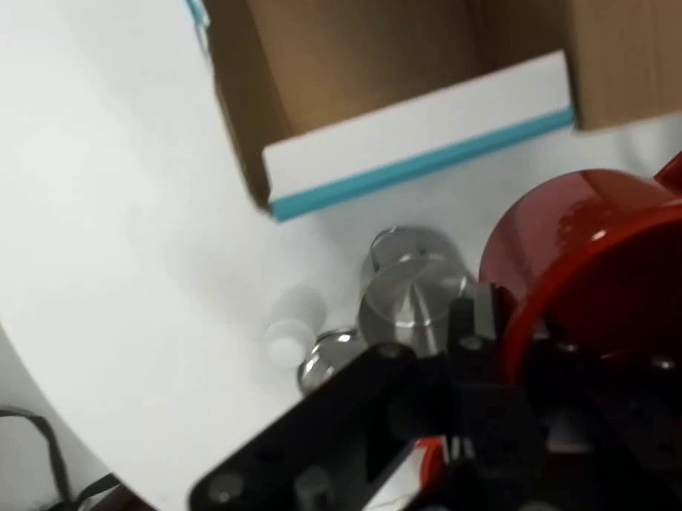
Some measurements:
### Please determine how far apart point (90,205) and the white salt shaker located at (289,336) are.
approximately 187 mm

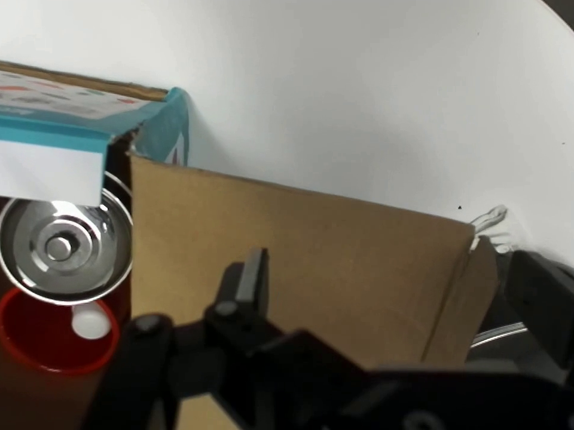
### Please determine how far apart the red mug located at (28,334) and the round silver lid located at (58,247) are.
approximately 99 mm

